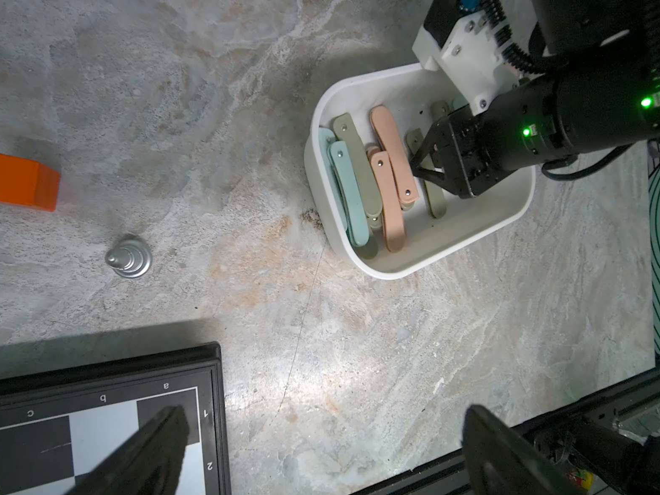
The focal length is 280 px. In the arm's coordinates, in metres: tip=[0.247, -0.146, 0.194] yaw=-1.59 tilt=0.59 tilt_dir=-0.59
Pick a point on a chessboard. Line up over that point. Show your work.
Chessboard: pixel (53, 438)
Where the gripper would land: (255, 318)
Offset right in the picture ≈ -0.135 m
Offset up in the picture ≈ -0.059 m
Picture right, in the arm's axes = (cos(yaw), sin(yaw)) = (cos(-1.59), sin(-1.59)) = (-0.019, -1.000)
Picture up, in the arm's axes = (-sin(yaw), cos(yaw)) = (1.000, -0.019)
Move = offset right × picture right + offset up × picture up = -0.135 × (-0.019, -1.000) + (-0.059) × (1.000, -0.019) = (-0.056, 0.136) m
Target = tip + move = (0.247, -0.146) + (-0.056, 0.136) = (0.191, -0.010) m
Distance to move = √((-0.056)² + 0.136²) = 0.147 m
Already lined up (within 0.02 m)? 0.147 ≥ 0.02, so no
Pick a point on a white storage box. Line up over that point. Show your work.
White storage box: pixel (425, 258)
Where the gripper would land: (255, 318)
Offset right in the picture ≈ 0.145 m
Offset up in the picture ≈ 0.052 m
Picture right, in the arm's axes = (cos(yaw), sin(yaw)) = (cos(-1.59), sin(-1.59)) = (-0.019, -1.000)
Picture up, in the arm's axes = (-sin(yaw), cos(yaw)) = (1.000, -0.019)
Move = offset right × picture right + offset up × picture up = 0.145 × (-0.019, -1.000) + 0.052 × (1.000, -0.019) = (0.049, -0.146) m
Target = tip + move = (0.247, -0.146) + (0.049, -0.146) = (0.296, -0.292) m
Distance to move = √(0.049² + (-0.146)²) = 0.154 m
Already lined up (within 0.02 m)? 0.154 ≥ 0.02, so no
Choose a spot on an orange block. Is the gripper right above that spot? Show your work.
Orange block: pixel (18, 179)
Where the gripper would land: (255, 318)
Offset right in the picture ≈ -0.157 m
Offset up in the picture ≈ 0.101 m
Picture right, in the arm's axes = (cos(yaw), sin(yaw)) = (cos(-1.59), sin(-1.59)) = (-0.019, -1.000)
Picture up, in the arm's axes = (-sin(yaw), cos(yaw)) = (1.000, -0.019)
Move = offset right × picture right + offset up × picture up = -0.157 × (-0.019, -1.000) + 0.101 × (1.000, -0.019) = (0.104, 0.155) m
Target = tip + move = (0.247, -0.146) + (0.104, 0.155) = (0.351, 0.009) m
Distance to move = √(0.104² + 0.155²) = 0.187 m
Lined up (within 0.02 m)? 0.187 ≥ 0.02, so no
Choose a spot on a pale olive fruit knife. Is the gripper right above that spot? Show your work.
Pale olive fruit knife: pixel (436, 203)
Where the gripper would land: (255, 318)
Offset right in the picture ≈ 0.208 m
Offset up in the picture ≈ 0.113 m
Picture right, in the arm's axes = (cos(yaw), sin(yaw)) = (cos(-1.59), sin(-1.59)) = (-0.019, -1.000)
Picture up, in the arm's axes = (-sin(yaw), cos(yaw)) = (1.000, -0.019)
Move = offset right × picture right + offset up × picture up = 0.208 × (-0.019, -1.000) + 0.113 × (1.000, -0.019) = (0.109, -0.210) m
Target = tip + move = (0.247, -0.146) + (0.109, -0.210) = (0.356, -0.356) m
Distance to move = √(0.109² + (-0.210)²) = 0.237 m
Lined up (within 0.02 m)? 0.237 ≥ 0.02, so no
